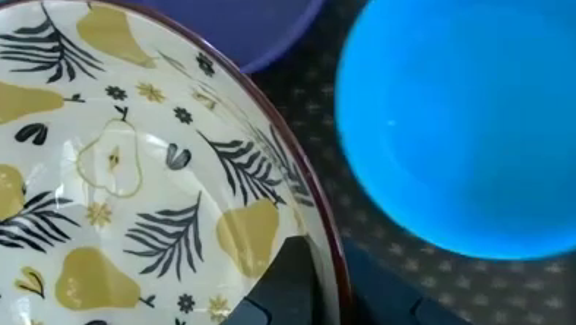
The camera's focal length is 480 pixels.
**Is pixel (494, 95) more remote from the camera than pixel (157, 223)?**
Yes

**How far into the scene is pixel (369, 201), counting from the camera?**
23.4 cm

**Let me know the depth of pixel (475, 154).**
21.1 cm

